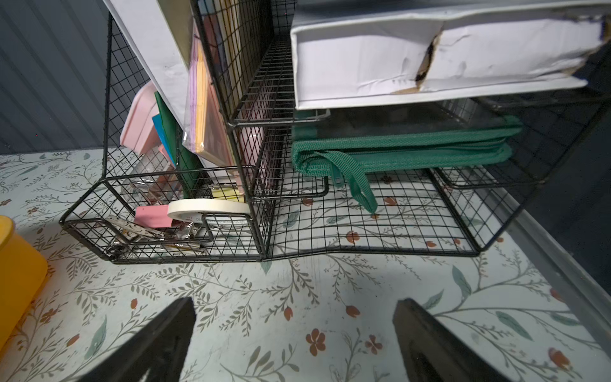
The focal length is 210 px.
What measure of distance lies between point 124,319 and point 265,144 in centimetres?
21.1

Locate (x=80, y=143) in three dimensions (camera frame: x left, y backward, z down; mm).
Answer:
(498, -494, -93)

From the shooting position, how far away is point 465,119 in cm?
16.5

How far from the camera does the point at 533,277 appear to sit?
0.19m

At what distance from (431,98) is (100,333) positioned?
327 mm

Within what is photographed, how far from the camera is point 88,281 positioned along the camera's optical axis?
0.24 m

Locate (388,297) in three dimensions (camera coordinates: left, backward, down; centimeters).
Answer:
(-8.4, -19.5, 9.4)

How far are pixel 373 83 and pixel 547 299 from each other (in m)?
0.23

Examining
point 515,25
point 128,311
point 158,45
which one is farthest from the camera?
point 128,311

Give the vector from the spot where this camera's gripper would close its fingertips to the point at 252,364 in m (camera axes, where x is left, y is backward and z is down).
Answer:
(0.035, -0.076, 0.082)

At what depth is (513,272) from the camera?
7.77 inches

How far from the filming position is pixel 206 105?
0.600ft

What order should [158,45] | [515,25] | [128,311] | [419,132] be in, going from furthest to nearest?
[128,311]
[158,45]
[419,132]
[515,25]

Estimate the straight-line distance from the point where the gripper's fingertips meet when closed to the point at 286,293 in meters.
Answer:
0.12

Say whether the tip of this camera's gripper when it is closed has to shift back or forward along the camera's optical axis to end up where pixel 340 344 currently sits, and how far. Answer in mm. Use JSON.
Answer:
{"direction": "forward", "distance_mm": 80}

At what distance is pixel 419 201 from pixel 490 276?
9.4cm

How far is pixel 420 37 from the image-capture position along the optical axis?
12.0 centimetres

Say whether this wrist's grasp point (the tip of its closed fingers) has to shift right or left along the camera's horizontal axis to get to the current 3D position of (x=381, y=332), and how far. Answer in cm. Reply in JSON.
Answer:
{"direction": "right", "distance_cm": 7.0}

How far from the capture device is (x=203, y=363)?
175 millimetres

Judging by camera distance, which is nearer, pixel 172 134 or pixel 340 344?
pixel 340 344

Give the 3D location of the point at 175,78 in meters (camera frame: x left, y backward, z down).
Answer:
(0.113, -0.200, -0.094)

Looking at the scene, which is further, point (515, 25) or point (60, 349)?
point (60, 349)

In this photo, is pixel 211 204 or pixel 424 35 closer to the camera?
pixel 424 35

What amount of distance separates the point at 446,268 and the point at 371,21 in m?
0.21

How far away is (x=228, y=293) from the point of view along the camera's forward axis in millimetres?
213

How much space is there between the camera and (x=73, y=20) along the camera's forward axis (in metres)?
0.34

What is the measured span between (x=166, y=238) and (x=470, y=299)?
31.5 cm
